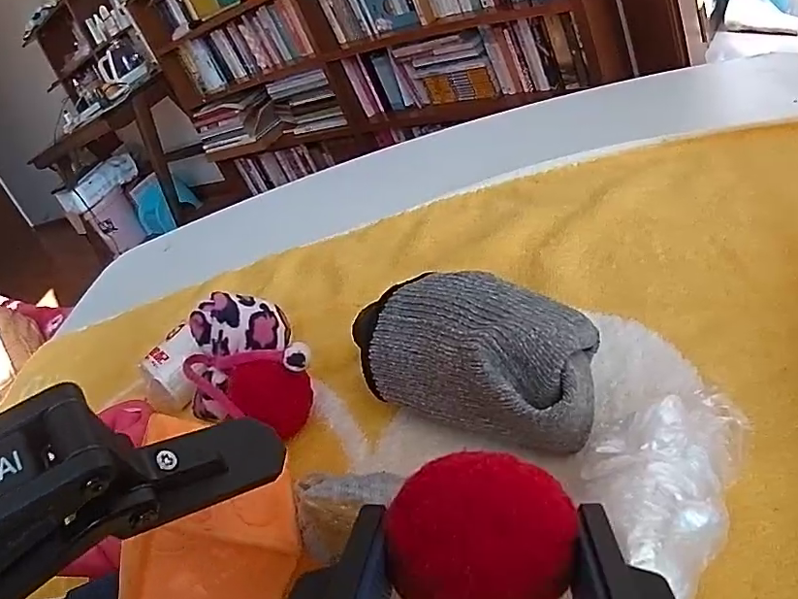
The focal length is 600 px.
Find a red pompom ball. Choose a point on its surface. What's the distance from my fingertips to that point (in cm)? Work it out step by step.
Where the fingertips would meet: pixel (483, 532), depth ≈ 12.9 cm
Red pompom ball: pixel (482, 527), depth ≈ 10.6 cm
Forward = object depth - fingertip depth = 10.6 - 12.9 = -2.3 cm
Right of the fingertips ≈ 0.0 cm
Down from the fingertips ≈ -0.7 cm
Total distance = √(forward² + right² + down²) = √((-2.3)² + 0.0² + (-0.7)²) = 2.4 cm
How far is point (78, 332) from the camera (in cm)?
47.9
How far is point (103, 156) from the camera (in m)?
2.596
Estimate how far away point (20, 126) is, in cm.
298.3
